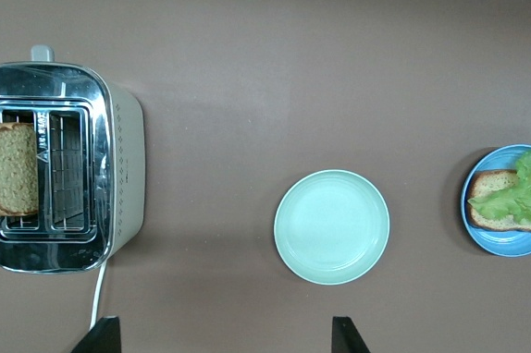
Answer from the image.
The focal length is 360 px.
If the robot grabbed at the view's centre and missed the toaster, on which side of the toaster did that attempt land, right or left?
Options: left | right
right
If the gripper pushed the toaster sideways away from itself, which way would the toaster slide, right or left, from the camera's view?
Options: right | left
left
